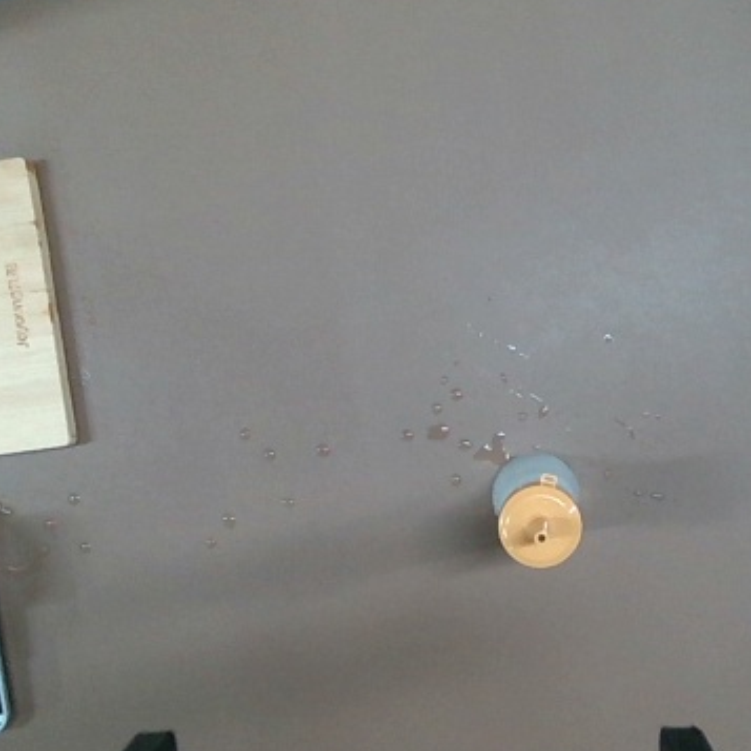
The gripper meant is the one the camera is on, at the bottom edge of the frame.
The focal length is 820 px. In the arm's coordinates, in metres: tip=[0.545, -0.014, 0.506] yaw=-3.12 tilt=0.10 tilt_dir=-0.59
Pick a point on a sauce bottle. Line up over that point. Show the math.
Sauce bottle: pixel (535, 516)
Where the gripper would land: (507, 482)
Error right in the image ≈ 0.023 m
Error up in the image ≈ -0.007 m
Image right, in the arm's axes = (cos(yaw), sin(yaw)) = (cos(-3.12), sin(-3.12)) = (-1.000, -0.022)
Image up, in the arm's axes = (-sin(yaw), cos(yaw)) = (0.022, -1.000)
Move = error right × image right + error up × image up = 0.023 × (-1.000, -0.022) + (-0.007) × (0.022, -1.000) = (-0.023, 0.006) m
Target = tip + move = (0.545, -0.014) + (-0.023, 0.006) = (0.522, -0.008) m
Distance to move = √((-0.023)² + 0.006²) = 0.024 m
Already lined up (within 0.02 m)? 0.024 ≥ 0.02, so no
